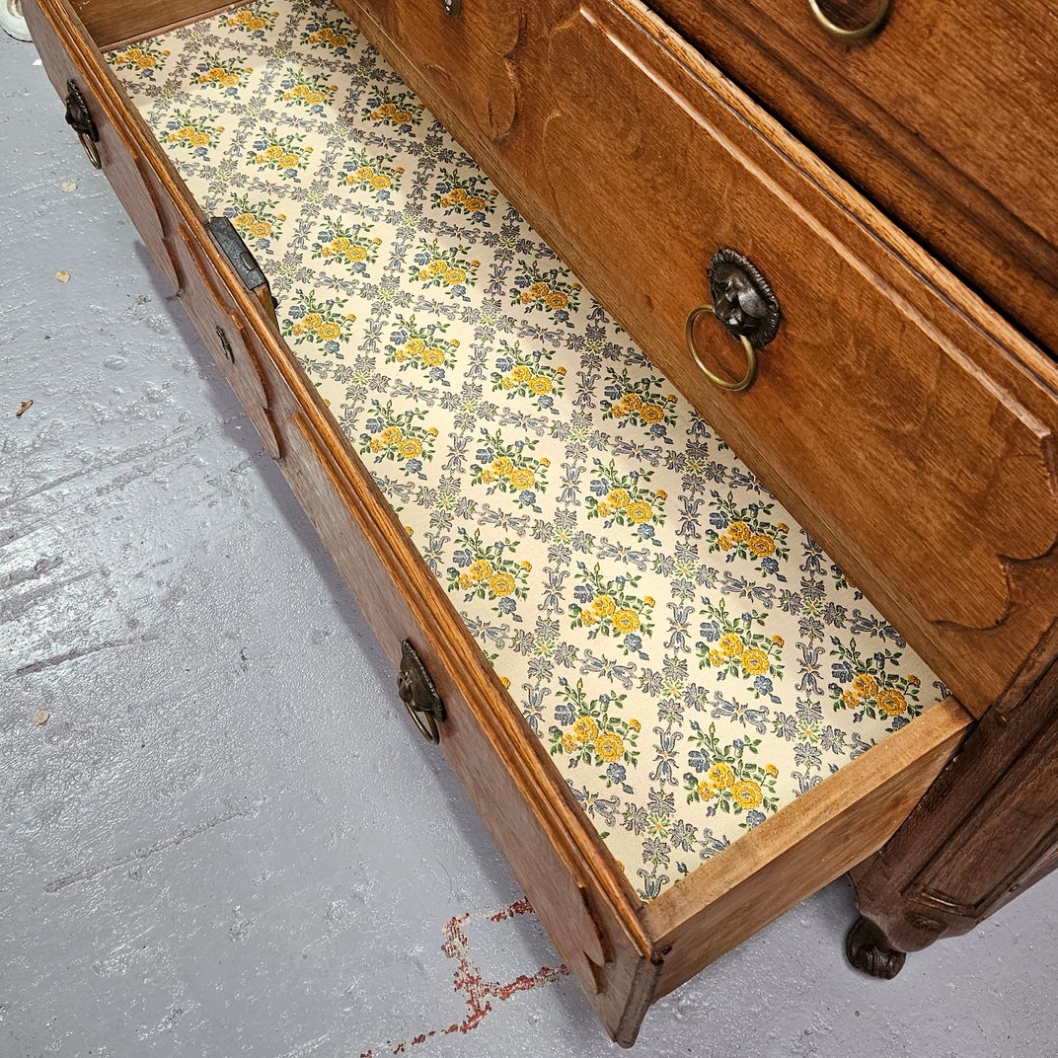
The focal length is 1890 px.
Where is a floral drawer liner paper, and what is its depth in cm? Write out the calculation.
Pixel: (529, 448)
Endpoints: (208, 20), (793, 797)
Apparent size = √((793 - 208)² + (797 - 20)²) = 973 px
True size ≈ 64.6 cm
Distance from the camera = focal length × true size / apparent size = 1890 × 64.6 / 973 = 125.5 cm
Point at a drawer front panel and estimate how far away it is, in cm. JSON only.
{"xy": [362, 520], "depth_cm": 109.9}
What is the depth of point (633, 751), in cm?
111.9
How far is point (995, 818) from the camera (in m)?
1.039
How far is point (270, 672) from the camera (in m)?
1.417
